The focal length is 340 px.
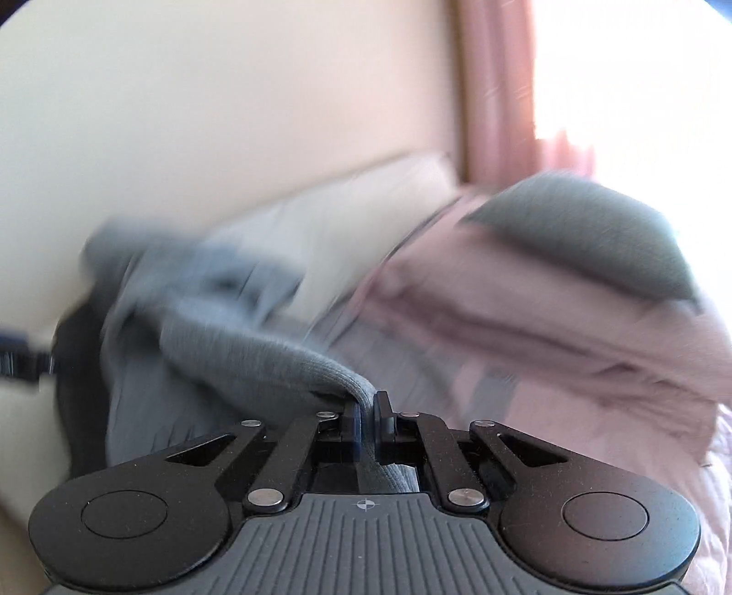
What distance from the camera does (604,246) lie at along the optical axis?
40.4 centimetres

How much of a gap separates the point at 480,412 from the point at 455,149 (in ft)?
4.683

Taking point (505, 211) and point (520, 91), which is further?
point (520, 91)

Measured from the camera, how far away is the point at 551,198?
0.457 meters

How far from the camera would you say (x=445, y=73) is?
1256 mm

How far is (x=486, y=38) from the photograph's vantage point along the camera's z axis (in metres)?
1.074

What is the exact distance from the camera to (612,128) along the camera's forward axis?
976 mm

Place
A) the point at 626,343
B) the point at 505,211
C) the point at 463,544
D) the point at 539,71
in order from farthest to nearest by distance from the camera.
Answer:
1. the point at 539,71
2. the point at 505,211
3. the point at 626,343
4. the point at 463,544

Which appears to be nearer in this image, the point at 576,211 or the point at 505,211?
the point at 576,211

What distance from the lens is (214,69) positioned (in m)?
0.529

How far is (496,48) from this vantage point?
109.1 cm

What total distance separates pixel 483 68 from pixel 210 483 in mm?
1715

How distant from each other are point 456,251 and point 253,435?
0.539m

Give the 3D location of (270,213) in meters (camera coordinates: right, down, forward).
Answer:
(-0.181, -0.200, 0.619)

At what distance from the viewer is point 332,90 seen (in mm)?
802

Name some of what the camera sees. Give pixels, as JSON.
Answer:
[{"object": "grey pants", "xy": [256, 362]}]

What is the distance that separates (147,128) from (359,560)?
2.314 feet

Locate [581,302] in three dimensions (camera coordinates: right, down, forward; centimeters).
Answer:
(33.5, -2.3, 45.1)
